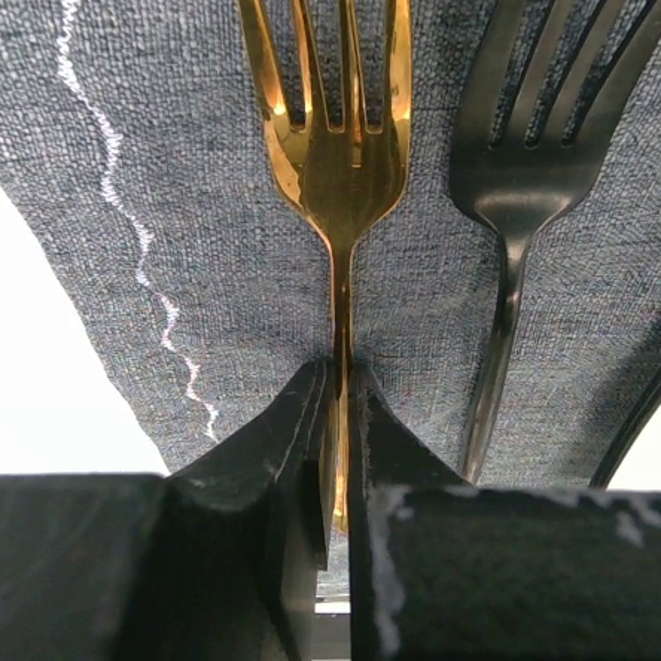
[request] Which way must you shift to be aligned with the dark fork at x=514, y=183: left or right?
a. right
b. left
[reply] a
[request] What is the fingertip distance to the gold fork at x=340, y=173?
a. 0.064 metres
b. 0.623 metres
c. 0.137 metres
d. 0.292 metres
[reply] a
